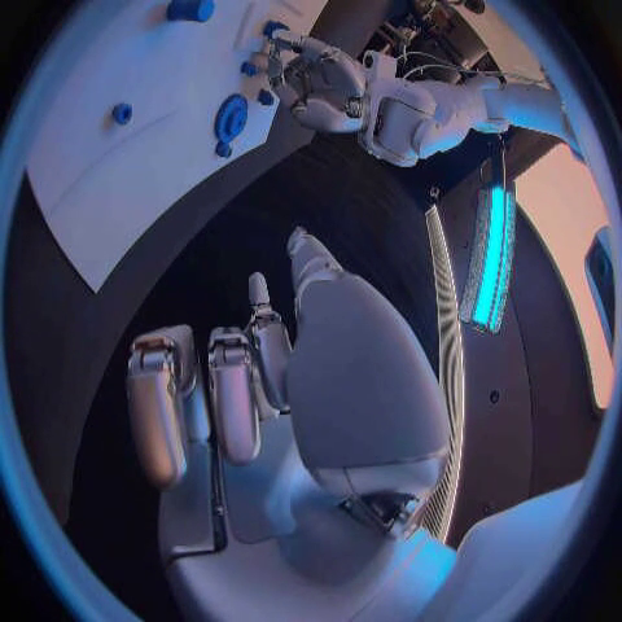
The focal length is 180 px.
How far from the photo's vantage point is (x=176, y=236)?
24.6 centimetres

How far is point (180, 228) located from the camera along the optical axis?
24.5 cm

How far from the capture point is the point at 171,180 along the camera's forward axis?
16.0 centimetres

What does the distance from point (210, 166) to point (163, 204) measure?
93 millimetres

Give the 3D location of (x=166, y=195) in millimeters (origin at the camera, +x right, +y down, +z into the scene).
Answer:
(-182, -121, 166)

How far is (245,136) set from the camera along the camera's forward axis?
250mm

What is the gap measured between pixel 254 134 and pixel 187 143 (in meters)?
0.175

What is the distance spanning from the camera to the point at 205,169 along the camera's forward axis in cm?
21.0

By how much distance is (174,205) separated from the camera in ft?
0.649

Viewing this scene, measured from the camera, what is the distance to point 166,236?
21.8cm

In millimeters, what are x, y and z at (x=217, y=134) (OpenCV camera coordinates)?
(-124, -199, 179)

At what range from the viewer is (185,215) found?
9.46 inches

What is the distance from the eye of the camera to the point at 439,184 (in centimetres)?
183.4

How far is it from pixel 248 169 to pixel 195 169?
191 millimetres

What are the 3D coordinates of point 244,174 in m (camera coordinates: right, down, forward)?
(-0.144, -0.257, 0.350)
